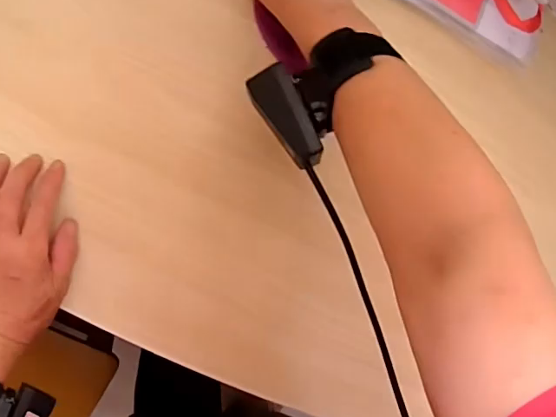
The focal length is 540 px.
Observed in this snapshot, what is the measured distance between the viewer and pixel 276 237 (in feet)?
1.46

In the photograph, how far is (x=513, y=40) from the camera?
47.0 cm

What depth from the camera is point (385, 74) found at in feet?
1.00

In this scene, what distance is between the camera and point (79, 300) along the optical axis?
0.41 m

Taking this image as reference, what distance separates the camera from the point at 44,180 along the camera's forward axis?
0.37m

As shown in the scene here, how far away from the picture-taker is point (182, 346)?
435 millimetres

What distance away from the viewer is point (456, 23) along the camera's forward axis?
1.497 feet

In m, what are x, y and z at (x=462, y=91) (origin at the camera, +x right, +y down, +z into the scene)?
(0.175, -0.104, 0.472)

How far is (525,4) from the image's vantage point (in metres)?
0.46

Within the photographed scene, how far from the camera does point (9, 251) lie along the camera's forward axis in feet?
1.14

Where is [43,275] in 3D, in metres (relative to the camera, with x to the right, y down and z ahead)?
(-0.168, 0.052, 0.361)
